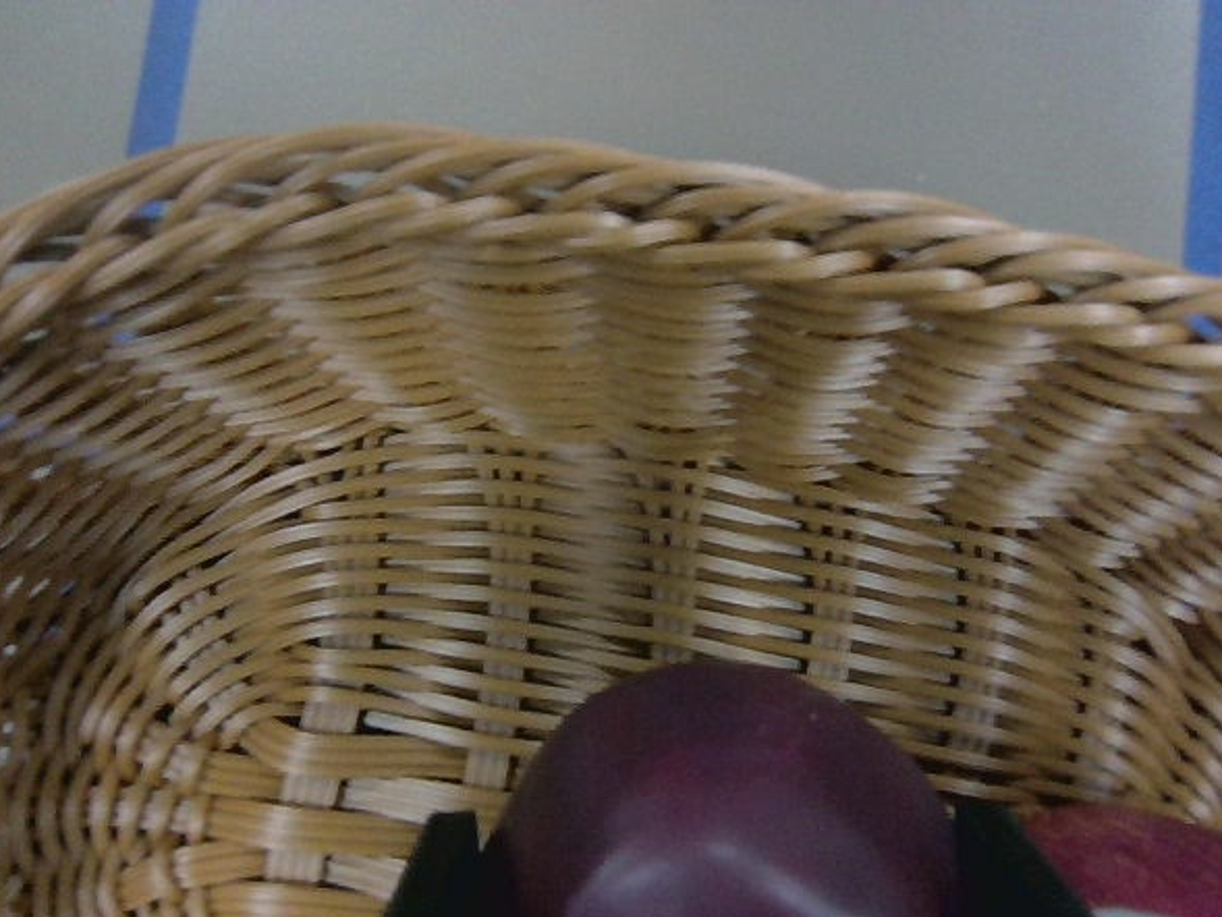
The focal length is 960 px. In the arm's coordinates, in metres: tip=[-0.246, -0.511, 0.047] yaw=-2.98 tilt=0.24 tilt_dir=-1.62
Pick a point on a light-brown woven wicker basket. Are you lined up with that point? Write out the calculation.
Light-brown woven wicker basket: at (395, 436)
Where the gripper would land: (712, 845)
Gap right in the image ~ -0.058 m
Gap up in the image ~ 0.074 m
Image right, in the arm's axes = (cos(yaw), sin(yaw)) = (cos(-2.98), sin(-2.98)) = (-0.987, -0.161)
Image up, in the arm's axes = (-sin(yaw), cos(yaw)) = (0.161, -0.987)
Move = gap right * image right + gap up * image up = -0.058 * (-0.987, -0.161) + 0.074 * (0.161, -0.987) = (0.069, -0.064) m
Goal = tip + move = (-0.246, -0.511) + (0.069, -0.064) = (-0.177, -0.575) m
Distance to move = sqrt(0.069**2 + (-0.064)**2) = 0.094 m
Lined up (within 0.02 m)? 0.094 >= 0.02, so no
